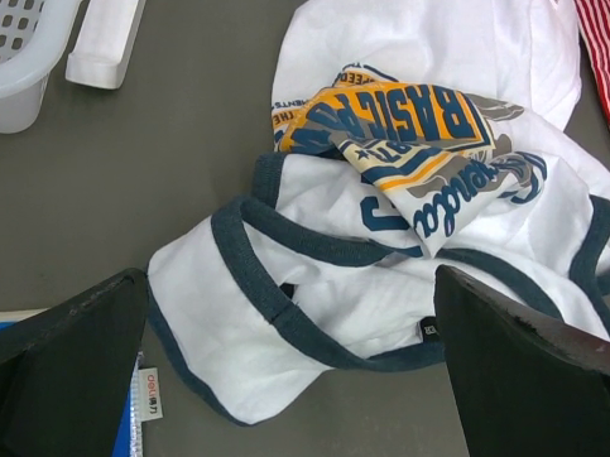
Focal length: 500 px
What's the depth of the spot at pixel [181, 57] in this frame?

33.1 cm

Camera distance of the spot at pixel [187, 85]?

32.6 cm

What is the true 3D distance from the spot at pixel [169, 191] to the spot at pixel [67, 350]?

21.2 cm

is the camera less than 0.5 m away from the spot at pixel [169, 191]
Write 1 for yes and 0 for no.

1

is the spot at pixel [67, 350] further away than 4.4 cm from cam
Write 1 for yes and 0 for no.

1

